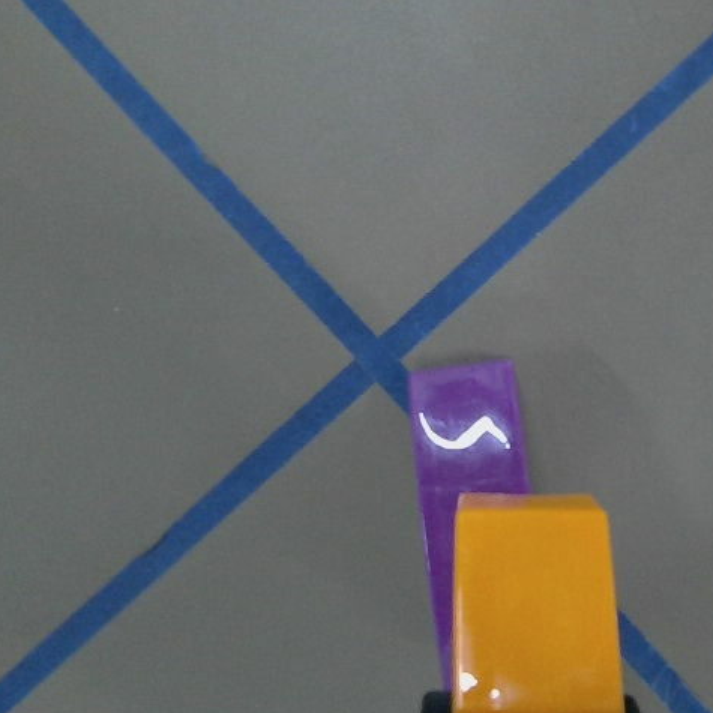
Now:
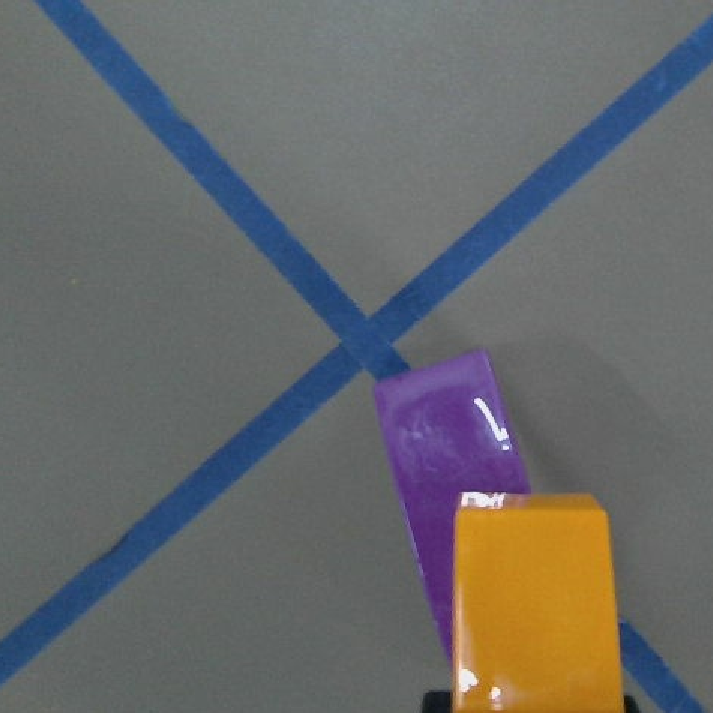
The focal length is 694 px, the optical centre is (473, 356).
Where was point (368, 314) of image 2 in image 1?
[378, 334]
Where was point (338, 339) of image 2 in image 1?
[352, 357]
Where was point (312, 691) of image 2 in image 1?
[335, 669]
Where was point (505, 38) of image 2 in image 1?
[495, 87]
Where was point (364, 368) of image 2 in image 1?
[375, 382]
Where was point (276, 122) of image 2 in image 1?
[294, 165]
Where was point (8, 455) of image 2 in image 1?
[60, 464]
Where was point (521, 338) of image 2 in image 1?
[514, 352]
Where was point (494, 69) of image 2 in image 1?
[486, 115]
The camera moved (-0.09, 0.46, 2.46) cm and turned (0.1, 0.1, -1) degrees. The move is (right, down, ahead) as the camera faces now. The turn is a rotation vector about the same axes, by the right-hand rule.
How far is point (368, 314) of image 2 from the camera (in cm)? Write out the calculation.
In image 1: (378, 334)
Lens distortion: small
Corrected for the turn = (378, 334) rotated by (-0.1, -0.1, 1) degrees = (377, 334)
Parallax in y = 334 − 314 = 20 px
Pixels from centre = 334 − 356 = -22 px
Depth = (focal length × move down − pixels from centre × move ahead) ÷ parallax = (694 × 0.46 − (-22) × 2.46) ÷ 20 = (319.24 − (-54.12)) ÷ 20 = 373.36 ÷ 20 = 18.7 cm
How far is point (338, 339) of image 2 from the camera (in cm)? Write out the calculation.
In image 1: (352, 357)
Lens distortion: small
Corrected for the turn = (352, 357) rotated by (-0.1, -0.1, 1) degrees = (351, 356)
Parallax in y = 356 − 339 = 17 px
Pixels from centre = 356 − 356 = 0 px
Depth = (focal length × move down − pixels from centre × move ahead) ÷ parallax = (694 × 0.46 − 0 × 2.46) ÷ 17 = (319.24 − 0) ÷ 17 = 319.24 ÷ 17 = 18.8 cm
